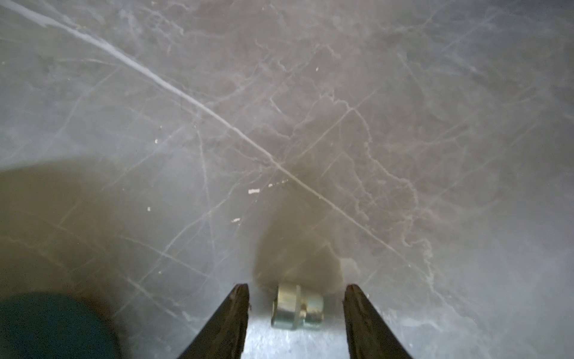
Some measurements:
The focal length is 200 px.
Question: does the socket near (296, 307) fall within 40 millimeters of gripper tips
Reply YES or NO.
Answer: YES.

